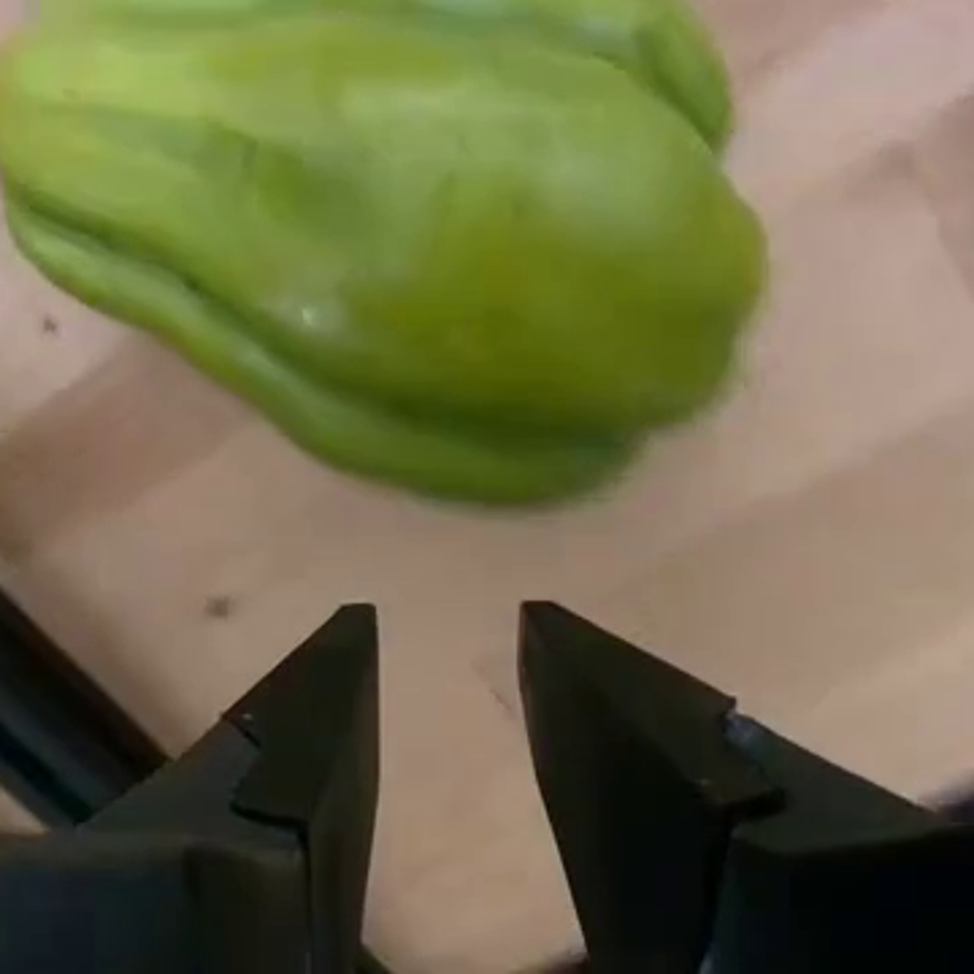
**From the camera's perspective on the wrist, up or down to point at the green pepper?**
up

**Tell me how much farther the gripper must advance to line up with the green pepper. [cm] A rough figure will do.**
1

